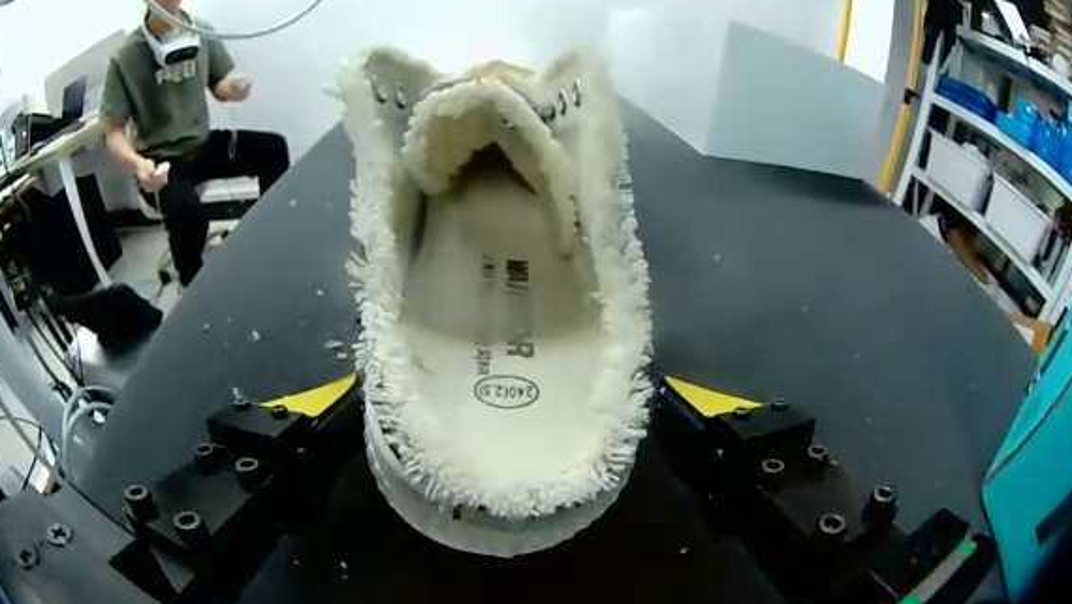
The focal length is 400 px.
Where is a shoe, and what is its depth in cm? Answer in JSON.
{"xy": [614, 270], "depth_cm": 9.6}
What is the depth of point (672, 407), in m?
0.089
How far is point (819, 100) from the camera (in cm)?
32.6
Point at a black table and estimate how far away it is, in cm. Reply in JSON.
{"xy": [794, 290], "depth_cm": 18.2}
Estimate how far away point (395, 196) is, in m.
0.117
